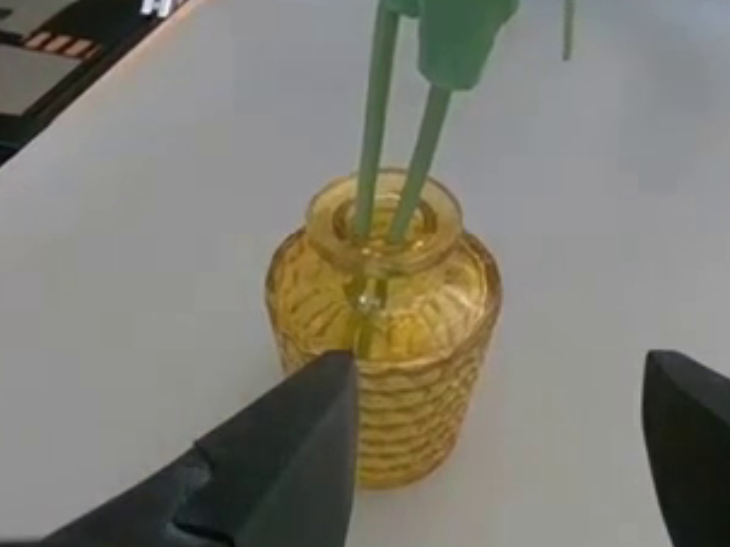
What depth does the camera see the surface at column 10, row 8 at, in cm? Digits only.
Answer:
227.2
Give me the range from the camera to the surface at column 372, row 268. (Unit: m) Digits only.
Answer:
0.214
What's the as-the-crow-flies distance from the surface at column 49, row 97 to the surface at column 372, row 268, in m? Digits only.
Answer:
0.306
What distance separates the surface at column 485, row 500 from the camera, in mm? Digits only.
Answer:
268
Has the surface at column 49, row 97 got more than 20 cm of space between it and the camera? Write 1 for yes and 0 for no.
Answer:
1
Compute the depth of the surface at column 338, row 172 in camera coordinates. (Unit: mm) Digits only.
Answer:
399
